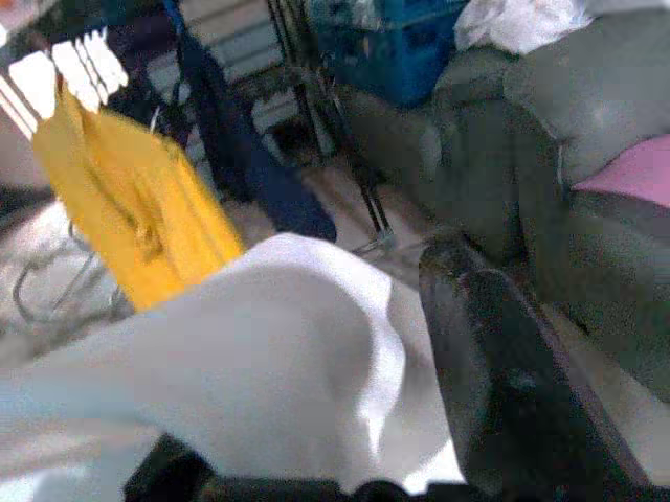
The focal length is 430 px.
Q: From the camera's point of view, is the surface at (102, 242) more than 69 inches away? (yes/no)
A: No.
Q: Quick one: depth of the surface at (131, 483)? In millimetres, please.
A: About 68 millimetres.
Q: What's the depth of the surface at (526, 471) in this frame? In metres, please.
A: About 0.068 metres.
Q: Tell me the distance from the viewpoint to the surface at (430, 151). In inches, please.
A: About 38.8 inches.
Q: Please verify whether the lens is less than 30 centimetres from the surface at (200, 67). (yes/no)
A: No.
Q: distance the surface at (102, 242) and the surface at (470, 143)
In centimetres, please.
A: About 74.1 centimetres.
